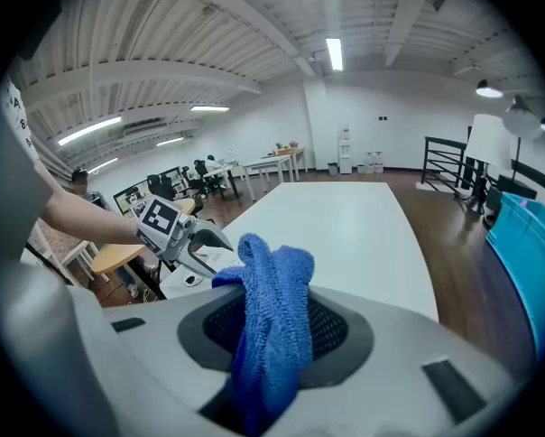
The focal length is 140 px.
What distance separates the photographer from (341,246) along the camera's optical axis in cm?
30.4

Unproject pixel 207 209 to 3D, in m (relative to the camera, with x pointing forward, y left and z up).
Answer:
(3.146, 1.578, 0.204)

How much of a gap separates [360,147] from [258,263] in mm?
3992

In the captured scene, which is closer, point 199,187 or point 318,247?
point 318,247

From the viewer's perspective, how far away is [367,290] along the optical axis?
0.197 metres

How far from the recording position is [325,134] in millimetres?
3009

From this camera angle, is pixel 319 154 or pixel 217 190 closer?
pixel 319 154

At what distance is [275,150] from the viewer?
3.964 meters

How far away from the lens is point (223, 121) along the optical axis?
409.5 cm

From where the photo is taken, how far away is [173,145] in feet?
15.104

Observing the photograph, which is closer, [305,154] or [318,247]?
[318,247]

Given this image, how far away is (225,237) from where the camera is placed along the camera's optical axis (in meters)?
0.309

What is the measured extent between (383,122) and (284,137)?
8.789ft

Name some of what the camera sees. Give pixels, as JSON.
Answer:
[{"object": "cloth", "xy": [272, 320]}]

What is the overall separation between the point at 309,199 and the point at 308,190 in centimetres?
12.4

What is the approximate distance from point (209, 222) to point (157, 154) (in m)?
6.512

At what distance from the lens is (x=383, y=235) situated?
29.4 cm

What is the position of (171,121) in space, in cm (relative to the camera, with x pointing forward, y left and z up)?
(354.3, 360.6, 341.4)
